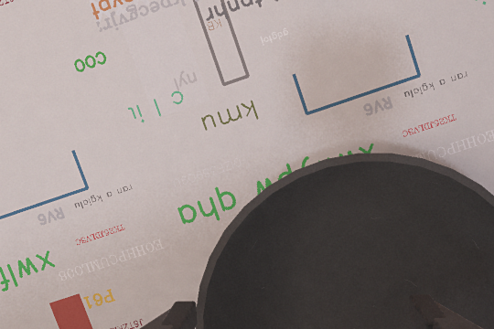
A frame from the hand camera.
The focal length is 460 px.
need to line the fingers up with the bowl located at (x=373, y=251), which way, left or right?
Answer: Right
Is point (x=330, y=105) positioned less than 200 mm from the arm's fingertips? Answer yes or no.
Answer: Yes
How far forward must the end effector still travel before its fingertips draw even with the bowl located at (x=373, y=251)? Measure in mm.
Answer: 53 mm
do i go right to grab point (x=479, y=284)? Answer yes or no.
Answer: Yes
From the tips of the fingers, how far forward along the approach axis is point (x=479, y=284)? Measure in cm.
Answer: 4.0 cm
